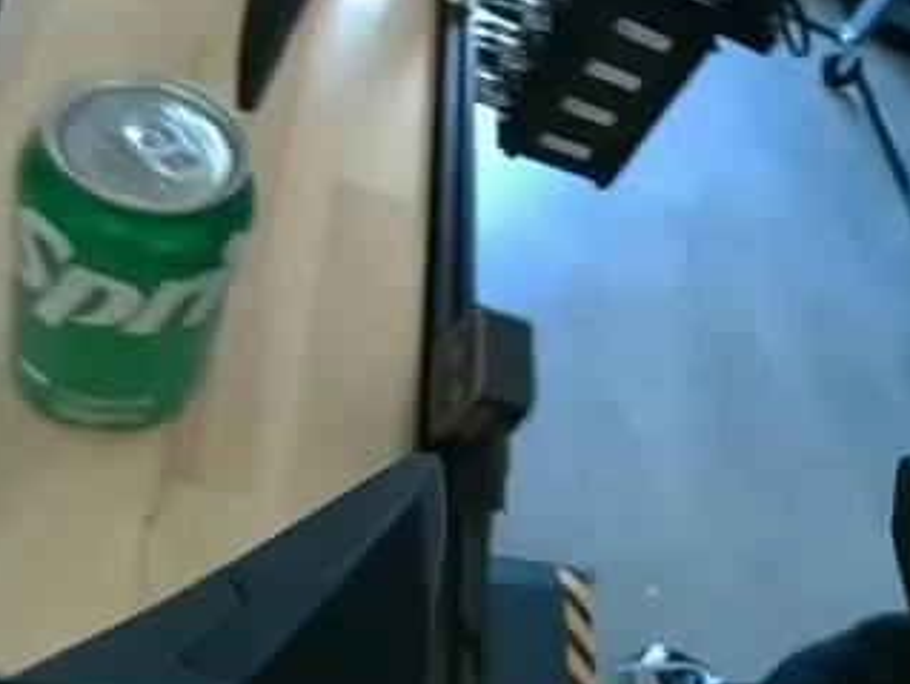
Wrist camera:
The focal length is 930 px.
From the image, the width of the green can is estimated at 5.9 cm.
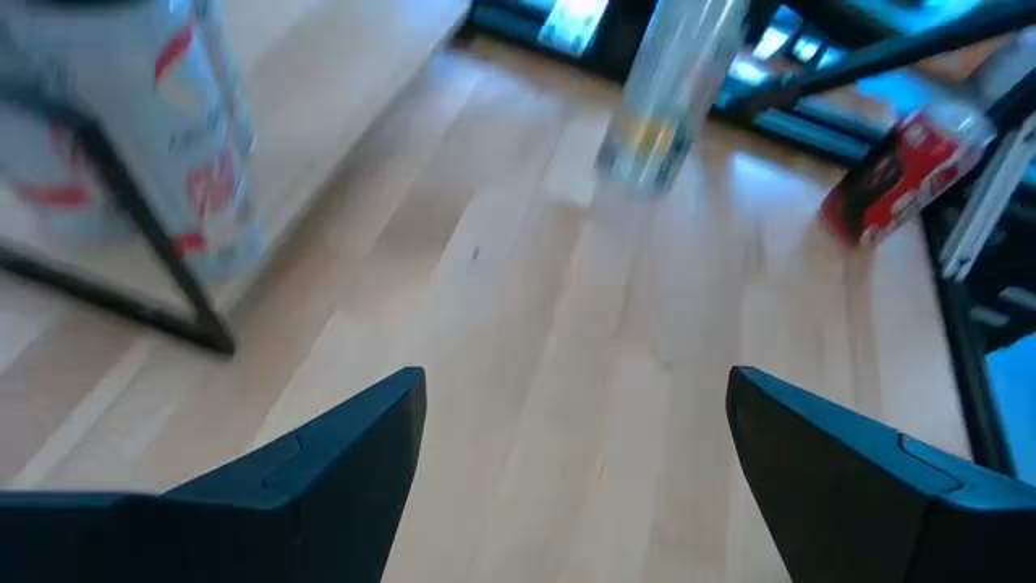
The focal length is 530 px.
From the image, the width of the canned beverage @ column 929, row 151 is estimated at 6.2 cm.
